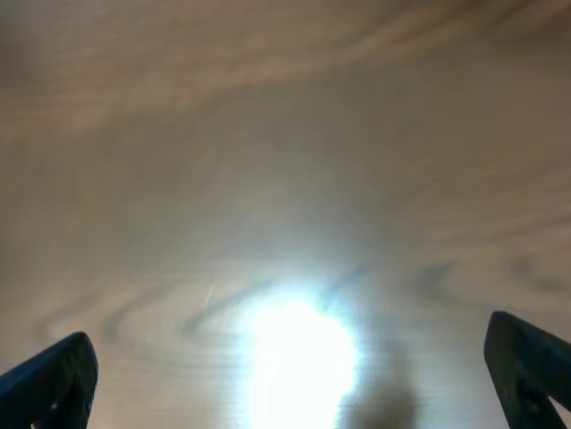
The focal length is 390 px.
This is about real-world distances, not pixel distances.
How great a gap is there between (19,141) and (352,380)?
434 mm

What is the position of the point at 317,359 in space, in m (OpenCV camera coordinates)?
(0.030, 0.138, 0.370)

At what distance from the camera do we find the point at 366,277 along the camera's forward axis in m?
0.351

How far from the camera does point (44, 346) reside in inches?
17.31

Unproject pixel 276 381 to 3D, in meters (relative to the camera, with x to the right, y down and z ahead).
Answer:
(-0.009, 0.165, 0.381)

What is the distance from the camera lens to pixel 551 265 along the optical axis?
0.317m

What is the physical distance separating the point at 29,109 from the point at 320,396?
0.430 metres

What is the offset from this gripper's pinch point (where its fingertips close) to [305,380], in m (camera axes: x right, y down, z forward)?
(0.021, 0.126, 0.279)

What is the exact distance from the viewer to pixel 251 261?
0.374 m

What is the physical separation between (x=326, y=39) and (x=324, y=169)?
11.4 centimetres

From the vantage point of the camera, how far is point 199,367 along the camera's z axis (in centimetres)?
39.8

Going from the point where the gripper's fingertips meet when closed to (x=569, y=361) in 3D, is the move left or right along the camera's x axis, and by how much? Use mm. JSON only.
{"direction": "right", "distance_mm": 52}

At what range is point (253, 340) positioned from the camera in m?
0.381

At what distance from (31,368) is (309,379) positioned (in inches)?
13.14

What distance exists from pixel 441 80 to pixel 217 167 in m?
0.213

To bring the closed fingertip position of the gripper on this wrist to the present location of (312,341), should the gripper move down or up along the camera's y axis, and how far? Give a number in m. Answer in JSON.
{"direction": "down", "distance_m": 0.086}

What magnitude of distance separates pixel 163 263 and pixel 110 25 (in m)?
0.247

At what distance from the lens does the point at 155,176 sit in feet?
1.272

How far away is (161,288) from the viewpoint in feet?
1.309

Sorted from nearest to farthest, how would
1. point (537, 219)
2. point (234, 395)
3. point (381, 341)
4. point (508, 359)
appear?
point (508, 359), point (537, 219), point (381, 341), point (234, 395)

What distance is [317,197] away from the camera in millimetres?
354

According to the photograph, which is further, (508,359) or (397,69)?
(397,69)

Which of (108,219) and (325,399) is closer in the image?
(325,399)

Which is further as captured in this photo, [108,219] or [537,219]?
[108,219]

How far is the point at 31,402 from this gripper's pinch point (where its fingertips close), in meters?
0.052

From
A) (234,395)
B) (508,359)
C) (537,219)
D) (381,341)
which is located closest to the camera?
(508,359)

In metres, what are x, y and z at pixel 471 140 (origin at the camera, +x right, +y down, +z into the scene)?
(0.154, -0.062, 0.321)
